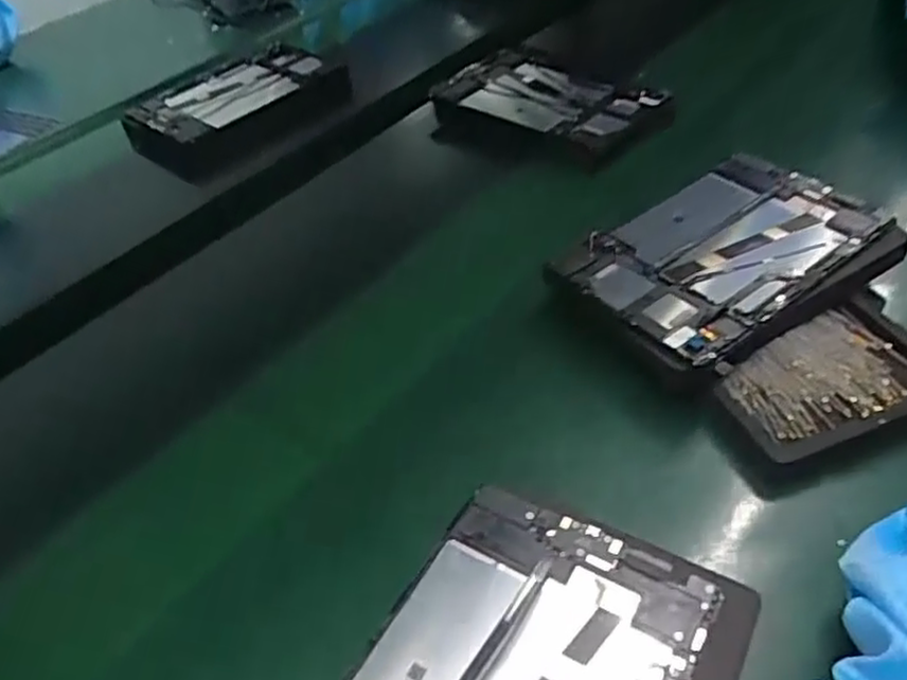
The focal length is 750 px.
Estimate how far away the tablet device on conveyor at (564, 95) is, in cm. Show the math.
Edge pixels: (430, 90), (671, 99)
True size ≈ 27.9 cm
Size in pixels = √((671 - 430)² + (99 - 90)²) = 241 px
Distance = focal length · true size / size in pixels = 750 · 27.9 / 241 = 86.8 cm
